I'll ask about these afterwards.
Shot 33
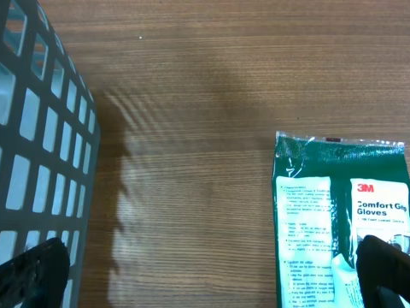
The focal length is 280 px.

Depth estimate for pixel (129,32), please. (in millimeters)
337 mm.
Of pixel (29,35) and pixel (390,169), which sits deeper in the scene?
Pixel (390,169).
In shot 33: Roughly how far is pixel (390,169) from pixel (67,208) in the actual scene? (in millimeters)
296 mm.
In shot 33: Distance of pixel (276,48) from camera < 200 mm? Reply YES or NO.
NO.
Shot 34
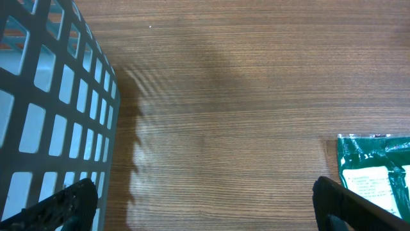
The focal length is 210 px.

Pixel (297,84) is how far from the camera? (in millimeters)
300 mm.
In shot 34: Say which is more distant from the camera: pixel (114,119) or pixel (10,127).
Pixel (114,119).
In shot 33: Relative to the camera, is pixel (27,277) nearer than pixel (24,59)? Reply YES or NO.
YES.
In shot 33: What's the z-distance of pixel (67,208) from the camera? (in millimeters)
202 mm.
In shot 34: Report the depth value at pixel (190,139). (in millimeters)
279 mm.
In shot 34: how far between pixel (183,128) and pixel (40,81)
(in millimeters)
209 mm.
